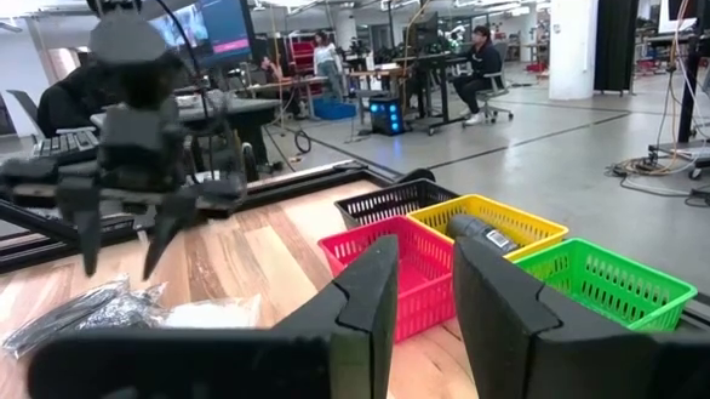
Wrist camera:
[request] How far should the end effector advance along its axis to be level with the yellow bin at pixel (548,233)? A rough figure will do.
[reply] 29 cm
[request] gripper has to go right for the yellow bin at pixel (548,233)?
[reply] yes
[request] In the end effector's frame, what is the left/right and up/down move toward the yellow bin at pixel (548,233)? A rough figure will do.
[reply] right: 16 cm; down: 15 cm
